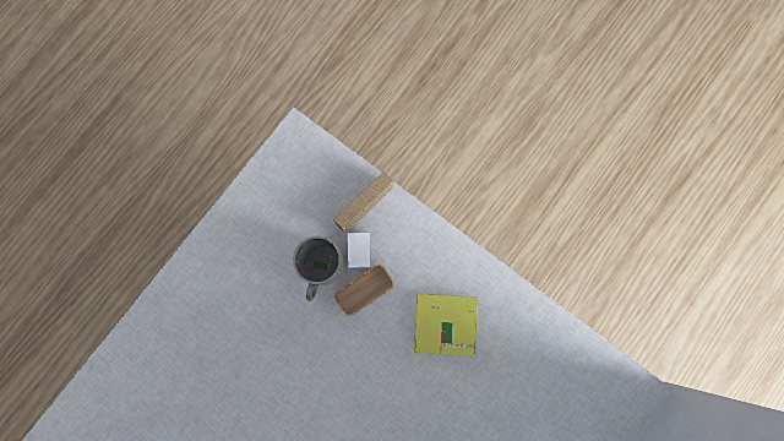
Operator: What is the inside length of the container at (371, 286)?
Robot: about 10.2 centimeters
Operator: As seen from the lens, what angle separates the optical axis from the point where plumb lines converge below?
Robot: about 8°
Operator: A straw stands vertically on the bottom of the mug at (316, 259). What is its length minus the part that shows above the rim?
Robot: about 10.3 centimeters
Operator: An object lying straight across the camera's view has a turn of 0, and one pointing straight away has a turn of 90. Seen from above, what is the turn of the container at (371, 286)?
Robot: about 34°
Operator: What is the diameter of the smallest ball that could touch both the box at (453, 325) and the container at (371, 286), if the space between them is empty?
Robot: about 4.6 centimeters
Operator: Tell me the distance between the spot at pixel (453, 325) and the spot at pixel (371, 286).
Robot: about 16.8 centimeters
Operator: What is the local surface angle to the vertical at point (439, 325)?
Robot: about 90°
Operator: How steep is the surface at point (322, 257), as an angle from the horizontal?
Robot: about 0°
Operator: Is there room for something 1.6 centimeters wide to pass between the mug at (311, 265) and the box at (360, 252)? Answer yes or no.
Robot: no
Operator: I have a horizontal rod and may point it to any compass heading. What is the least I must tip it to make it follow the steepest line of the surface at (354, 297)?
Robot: about 0°
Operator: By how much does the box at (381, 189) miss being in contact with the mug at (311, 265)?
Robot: about 3.0 centimeters
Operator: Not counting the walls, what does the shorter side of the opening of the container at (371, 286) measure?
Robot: about 4.6 centimeters
